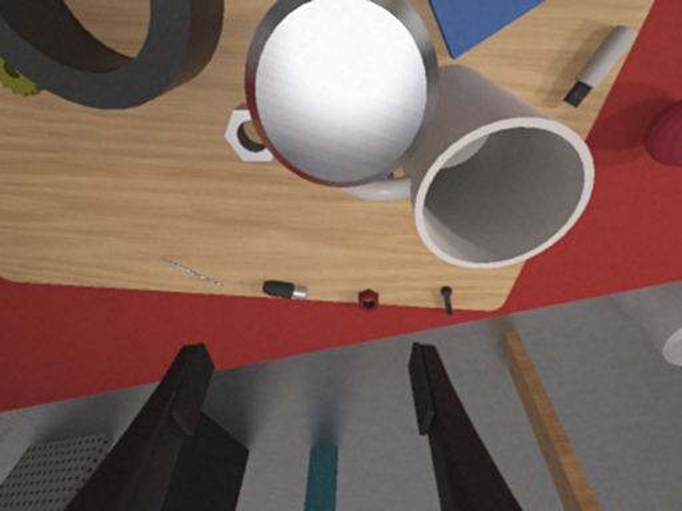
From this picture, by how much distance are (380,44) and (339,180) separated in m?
0.037

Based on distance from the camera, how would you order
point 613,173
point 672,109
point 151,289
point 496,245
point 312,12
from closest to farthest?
point 312,12 < point 496,245 < point 672,109 < point 613,173 < point 151,289

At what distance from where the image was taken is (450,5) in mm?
173

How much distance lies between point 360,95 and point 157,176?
0.716ft

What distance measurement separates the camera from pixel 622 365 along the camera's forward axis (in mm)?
1529

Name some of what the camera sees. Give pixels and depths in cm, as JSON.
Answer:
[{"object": "plug", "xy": [284, 289], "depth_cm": 30.1}, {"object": "mug", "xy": [490, 176], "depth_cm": 19.8}, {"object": "bolt", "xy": [446, 298], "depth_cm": 30.7}, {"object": "nut", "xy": [243, 140], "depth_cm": 22.1}, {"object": "can", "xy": [341, 87], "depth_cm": 8.6}]

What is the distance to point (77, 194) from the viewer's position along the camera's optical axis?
0.865 feet

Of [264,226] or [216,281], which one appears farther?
[216,281]

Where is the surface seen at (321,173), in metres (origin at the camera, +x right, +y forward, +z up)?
(-0.006, 0.101, 0.025)

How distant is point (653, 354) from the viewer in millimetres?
1473

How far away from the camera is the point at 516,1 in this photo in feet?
0.561

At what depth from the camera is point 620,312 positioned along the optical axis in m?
1.320

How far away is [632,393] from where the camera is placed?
5.464 feet

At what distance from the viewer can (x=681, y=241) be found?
0.878ft

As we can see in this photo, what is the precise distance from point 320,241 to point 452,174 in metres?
0.117

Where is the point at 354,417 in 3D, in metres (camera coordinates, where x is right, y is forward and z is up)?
(0.081, 1.934, -0.942)

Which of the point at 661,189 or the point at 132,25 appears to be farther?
the point at 661,189

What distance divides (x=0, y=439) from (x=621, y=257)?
2.782 metres
